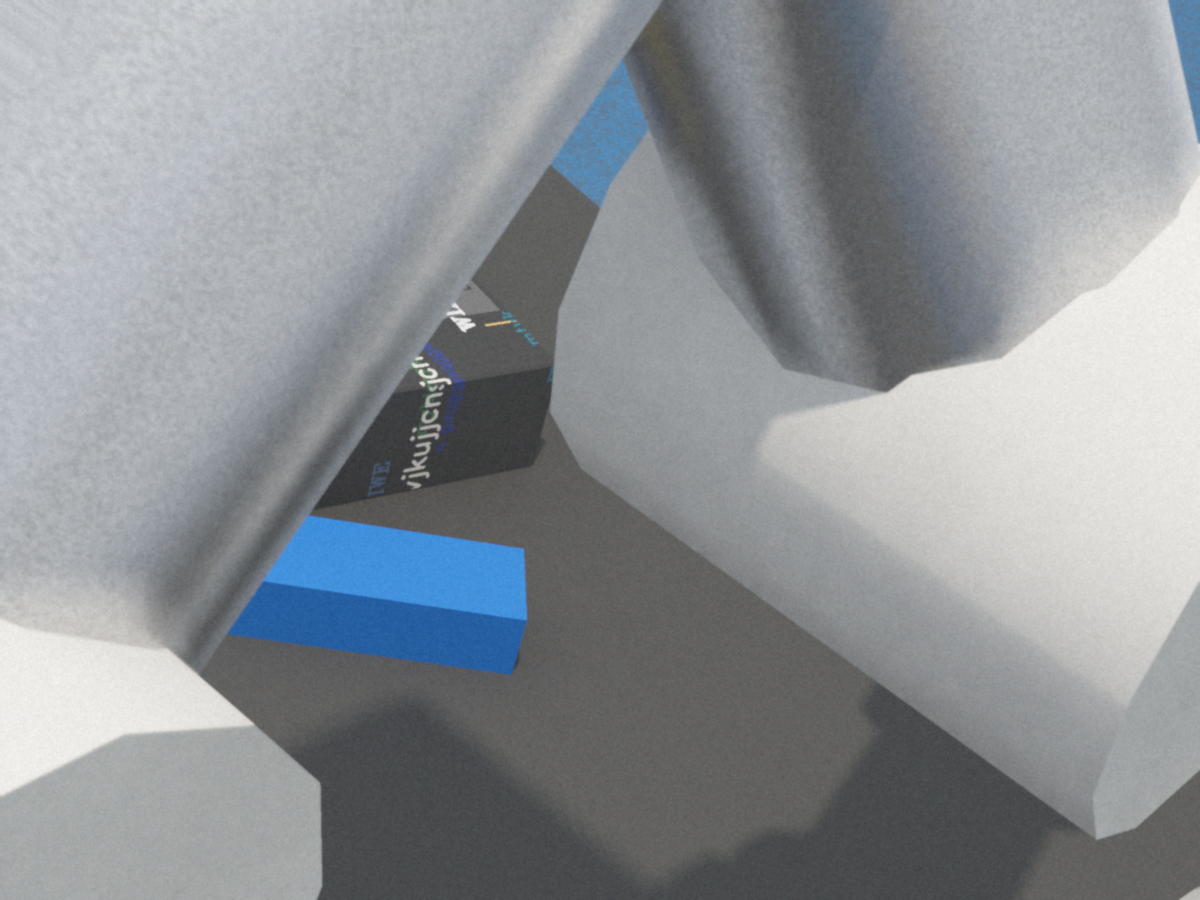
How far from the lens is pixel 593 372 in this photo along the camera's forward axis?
304 millimetres

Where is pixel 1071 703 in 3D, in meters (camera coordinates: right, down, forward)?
(0.058, 0.031, 0.269)

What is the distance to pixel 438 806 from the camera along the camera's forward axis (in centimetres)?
53.2

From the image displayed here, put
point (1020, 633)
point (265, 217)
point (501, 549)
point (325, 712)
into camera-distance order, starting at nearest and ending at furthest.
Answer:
point (265, 217)
point (1020, 633)
point (325, 712)
point (501, 549)

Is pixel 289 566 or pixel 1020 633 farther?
pixel 289 566

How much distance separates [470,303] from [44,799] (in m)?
0.461

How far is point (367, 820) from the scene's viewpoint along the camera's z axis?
0.523m

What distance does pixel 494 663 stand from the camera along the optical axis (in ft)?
1.889

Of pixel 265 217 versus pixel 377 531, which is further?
pixel 377 531

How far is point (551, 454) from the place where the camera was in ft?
2.187

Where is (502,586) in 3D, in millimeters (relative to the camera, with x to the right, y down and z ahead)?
(-26, 36, 577)

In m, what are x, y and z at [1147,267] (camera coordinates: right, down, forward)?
(0.067, -0.022, 0.269)

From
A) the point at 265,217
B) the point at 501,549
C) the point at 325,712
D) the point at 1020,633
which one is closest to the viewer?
the point at 265,217

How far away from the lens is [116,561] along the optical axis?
0.215 metres

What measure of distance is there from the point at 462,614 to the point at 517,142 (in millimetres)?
350

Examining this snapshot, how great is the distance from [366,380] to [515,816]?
322mm

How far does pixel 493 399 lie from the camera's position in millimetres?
631

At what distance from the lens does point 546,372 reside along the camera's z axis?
0.637 m

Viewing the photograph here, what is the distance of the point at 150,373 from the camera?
0.210m

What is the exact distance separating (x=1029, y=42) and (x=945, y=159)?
0.016m

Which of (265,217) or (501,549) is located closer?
(265,217)

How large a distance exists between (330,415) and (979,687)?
0.325 ft
